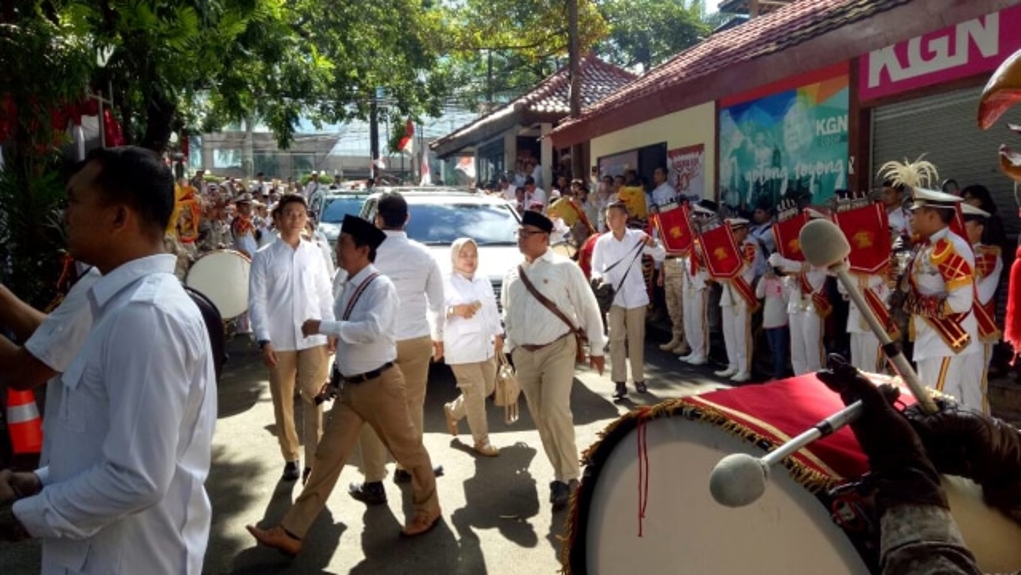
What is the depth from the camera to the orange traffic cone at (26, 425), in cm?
375.6
